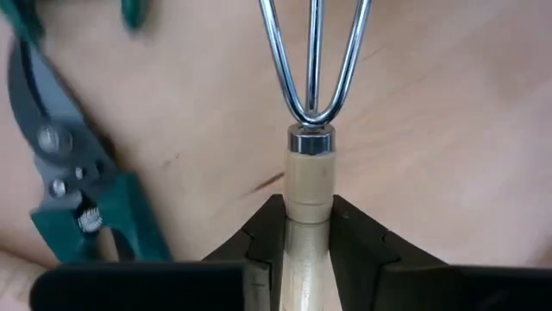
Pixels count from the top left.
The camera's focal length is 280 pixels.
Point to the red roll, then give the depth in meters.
I can't tell, because I don't see any red roll.

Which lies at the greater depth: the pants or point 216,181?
I can't spot any pants.

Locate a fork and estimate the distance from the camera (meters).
312,130, 0.088 m

